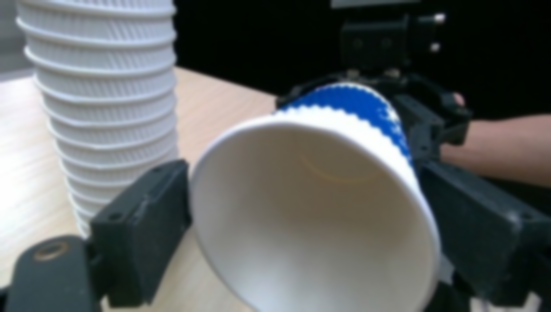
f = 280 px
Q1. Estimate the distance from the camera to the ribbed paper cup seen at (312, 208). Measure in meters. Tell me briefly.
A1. Looks like 0.108 m.

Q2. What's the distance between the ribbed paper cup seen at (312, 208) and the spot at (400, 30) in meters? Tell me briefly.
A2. It's about 0.141 m.

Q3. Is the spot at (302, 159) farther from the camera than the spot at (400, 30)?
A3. no

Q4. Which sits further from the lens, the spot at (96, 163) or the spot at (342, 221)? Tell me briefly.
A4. The spot at (96, 163) is further.

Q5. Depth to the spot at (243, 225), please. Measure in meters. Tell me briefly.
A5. It's 0.098 m away.

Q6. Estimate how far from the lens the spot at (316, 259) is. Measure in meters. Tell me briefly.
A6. It's about 0.097 m away.

